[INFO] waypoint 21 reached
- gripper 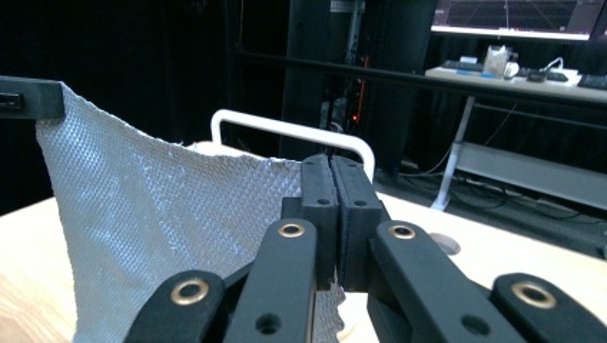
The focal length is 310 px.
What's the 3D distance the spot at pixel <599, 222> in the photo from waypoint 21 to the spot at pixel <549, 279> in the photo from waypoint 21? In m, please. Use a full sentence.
The estimated distance from the spot at pixel <549, 279> in the photo from waypoint 21 to the spot at pixel <599, 222> in the photo from waypoint 21 is 1.74 m.

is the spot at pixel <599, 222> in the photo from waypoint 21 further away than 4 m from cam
No.

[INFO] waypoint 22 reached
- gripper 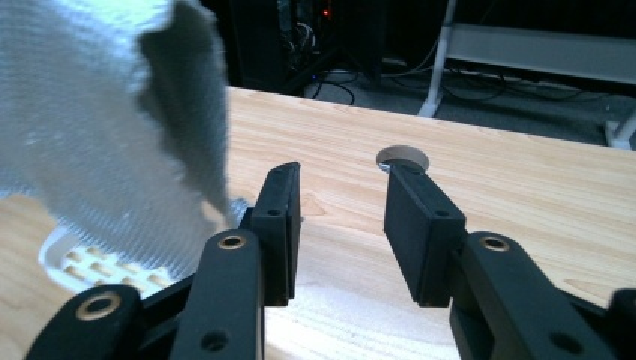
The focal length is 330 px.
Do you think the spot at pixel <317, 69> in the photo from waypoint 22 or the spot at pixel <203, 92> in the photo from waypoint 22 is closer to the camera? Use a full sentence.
From the camera's viewpoint, the closer of the spot at pixel <317, 69> in the photo from waypoint 22 and the spot at pixel <203, 92> in the photo from waypoint 22 is the spot at pixel <203, 92> in the photo from waypoint 22.

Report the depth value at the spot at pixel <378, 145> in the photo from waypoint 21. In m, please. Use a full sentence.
The camera sees the spot at pixel <378, 145> in the photo from waypoint 21 at a depth of 1.89 m.

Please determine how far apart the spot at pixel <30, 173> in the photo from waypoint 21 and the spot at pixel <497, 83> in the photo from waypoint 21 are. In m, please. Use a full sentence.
The distance separating the spot at pixel <30, 173> in the photo from waypoint 21 and the spot at pixel <497, 83> in the photo from waypoint 21 is roughly 1.56 m.

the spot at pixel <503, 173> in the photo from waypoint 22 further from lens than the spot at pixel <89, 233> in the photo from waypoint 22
Yes.

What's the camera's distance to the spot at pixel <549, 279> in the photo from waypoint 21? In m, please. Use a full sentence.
The depth of the spot at pixel <549, 279> in the photo from waypoint 21 is 0.38 m.

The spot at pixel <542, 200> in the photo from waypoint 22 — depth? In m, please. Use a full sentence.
The spot at pixel <542, 200> in the photo from waypoint 22 lies at roughly 0.27 m from the camera.

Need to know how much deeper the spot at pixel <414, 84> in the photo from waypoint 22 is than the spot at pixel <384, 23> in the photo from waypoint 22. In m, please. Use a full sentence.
Compared with the spot at pixel <384, 23> in the photo from waypoint 22, the spot at pixel <414, 84> in the photo from waypoint 22 is farther from the lens by 0.41 m.

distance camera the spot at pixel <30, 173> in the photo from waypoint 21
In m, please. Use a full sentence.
Looking through the camera, the spot at pixel <30, 173> in the photo from waypoint 21 is about 1.01 m away.

